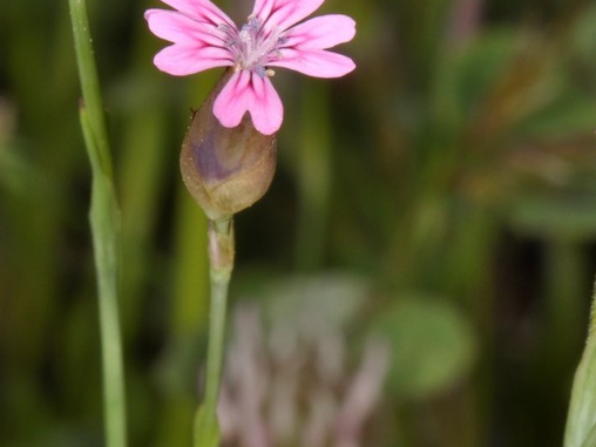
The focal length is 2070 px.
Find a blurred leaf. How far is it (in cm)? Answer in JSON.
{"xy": [315, 299], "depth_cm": 21.1}
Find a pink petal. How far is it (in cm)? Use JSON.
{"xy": [184, 28], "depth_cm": 13.3}
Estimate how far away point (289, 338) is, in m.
0.205
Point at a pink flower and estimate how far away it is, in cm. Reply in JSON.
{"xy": [251, 41], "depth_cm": 13.6}
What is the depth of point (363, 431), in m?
0.200
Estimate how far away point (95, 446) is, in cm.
21.6
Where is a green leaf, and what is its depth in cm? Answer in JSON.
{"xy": [425, 344], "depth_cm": 20.2}
